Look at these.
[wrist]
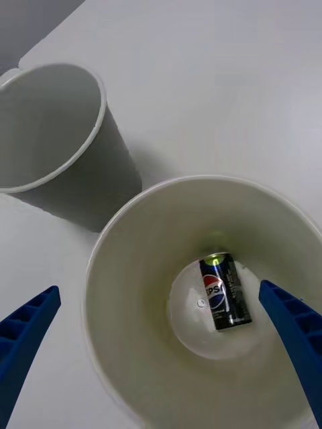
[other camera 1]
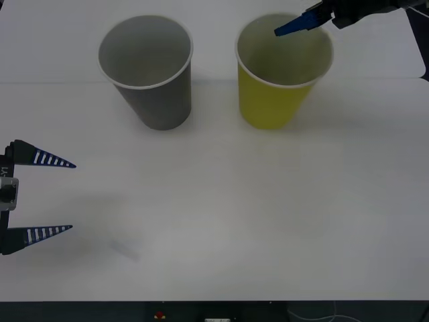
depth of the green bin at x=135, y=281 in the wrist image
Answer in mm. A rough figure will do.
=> 317
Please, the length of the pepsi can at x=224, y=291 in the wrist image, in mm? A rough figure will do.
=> 102
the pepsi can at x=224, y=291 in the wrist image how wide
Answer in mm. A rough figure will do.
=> 50
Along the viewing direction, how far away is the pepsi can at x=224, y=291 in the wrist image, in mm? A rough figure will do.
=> 367
